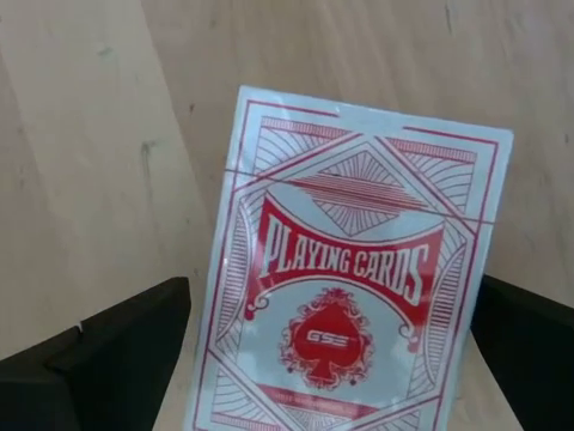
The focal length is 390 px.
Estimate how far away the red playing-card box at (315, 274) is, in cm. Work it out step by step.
Physical span ≈ 6.4 cm
Edges: (212, 257), (474, 301)
Span in the image = √((474 - 212)² + (301 - 257)²) = 266 px
Depth = focal length × physical span / span in the image = 390 × 6.4 / 266 = 9.4 cm
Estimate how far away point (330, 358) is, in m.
0.095
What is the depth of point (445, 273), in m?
0.091
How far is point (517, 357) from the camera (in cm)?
8.4
